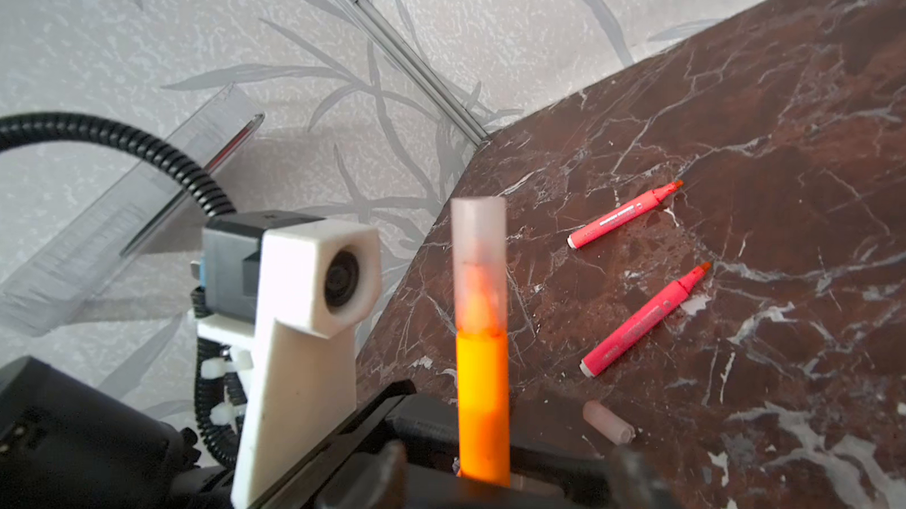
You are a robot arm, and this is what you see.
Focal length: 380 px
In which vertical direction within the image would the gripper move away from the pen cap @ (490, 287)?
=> down
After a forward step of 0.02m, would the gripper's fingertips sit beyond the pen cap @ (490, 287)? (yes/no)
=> no
